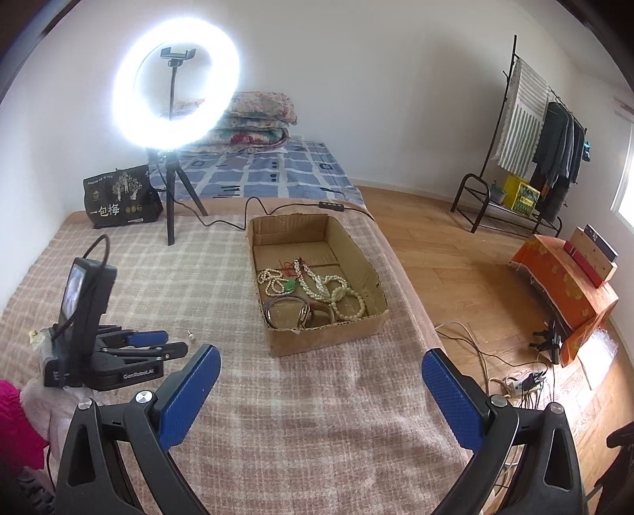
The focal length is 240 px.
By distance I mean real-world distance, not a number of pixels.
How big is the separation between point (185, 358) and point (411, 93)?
1.913m

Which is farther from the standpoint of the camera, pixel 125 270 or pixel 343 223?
pixel 343 223

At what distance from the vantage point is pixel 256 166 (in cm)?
92.6

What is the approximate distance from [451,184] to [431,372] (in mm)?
2192

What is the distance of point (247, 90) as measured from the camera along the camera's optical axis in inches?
47.25

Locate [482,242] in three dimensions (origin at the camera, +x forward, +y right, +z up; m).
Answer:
(1.425, 1.144, 0.231)

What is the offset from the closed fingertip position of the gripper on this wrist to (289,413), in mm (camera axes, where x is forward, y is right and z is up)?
(115, -34, -121)

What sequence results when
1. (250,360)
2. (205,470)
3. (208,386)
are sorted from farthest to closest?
(250,360) → (205,470) → (208,386)

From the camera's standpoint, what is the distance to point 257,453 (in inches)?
8.09

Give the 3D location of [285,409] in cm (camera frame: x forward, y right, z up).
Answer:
(24.8, -3.8, -15.4)

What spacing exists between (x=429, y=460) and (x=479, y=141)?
2.253m

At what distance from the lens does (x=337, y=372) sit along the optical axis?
298mm

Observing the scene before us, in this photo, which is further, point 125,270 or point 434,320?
point 434,320

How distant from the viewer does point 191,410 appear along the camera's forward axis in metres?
0.074

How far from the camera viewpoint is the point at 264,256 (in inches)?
17.52

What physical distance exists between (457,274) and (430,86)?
1370 millimetres

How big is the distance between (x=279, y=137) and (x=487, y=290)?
1.294 meters

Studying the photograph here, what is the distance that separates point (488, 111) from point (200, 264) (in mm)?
2294

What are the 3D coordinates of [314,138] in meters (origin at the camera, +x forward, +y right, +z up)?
(1.500, -0.032, 0.944)

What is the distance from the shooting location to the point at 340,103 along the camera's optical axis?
1.341 metres

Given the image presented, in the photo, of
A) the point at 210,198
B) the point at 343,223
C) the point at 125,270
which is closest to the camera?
the point at 125,270

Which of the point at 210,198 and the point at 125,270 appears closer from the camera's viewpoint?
the point at 125,270

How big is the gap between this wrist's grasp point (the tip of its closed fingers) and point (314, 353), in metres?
0.199

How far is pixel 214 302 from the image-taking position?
0.353m

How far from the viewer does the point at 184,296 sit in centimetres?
35.2

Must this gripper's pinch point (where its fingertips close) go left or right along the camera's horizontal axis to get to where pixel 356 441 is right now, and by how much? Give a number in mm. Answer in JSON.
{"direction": "right", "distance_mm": 41}

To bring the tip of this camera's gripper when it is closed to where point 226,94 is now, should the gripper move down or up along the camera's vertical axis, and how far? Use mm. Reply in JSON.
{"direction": "up", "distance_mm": 355}
